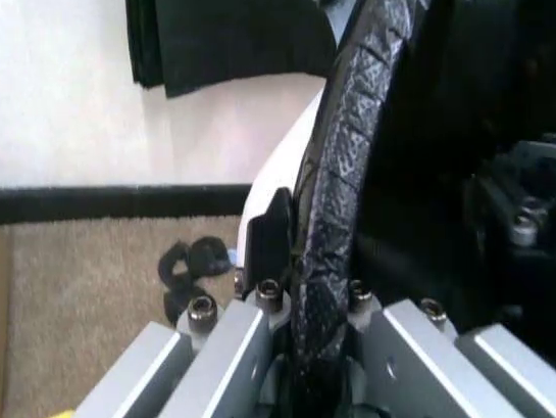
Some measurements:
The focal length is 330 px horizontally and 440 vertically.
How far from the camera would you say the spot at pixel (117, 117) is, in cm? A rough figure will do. 43cm
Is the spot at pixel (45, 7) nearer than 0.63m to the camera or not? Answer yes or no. yes
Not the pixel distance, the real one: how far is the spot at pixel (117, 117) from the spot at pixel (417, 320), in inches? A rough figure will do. 18in
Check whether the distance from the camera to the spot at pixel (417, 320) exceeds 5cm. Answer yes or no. yes
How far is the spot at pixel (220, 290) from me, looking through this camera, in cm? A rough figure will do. 50cm
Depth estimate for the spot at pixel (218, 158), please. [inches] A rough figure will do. 20in
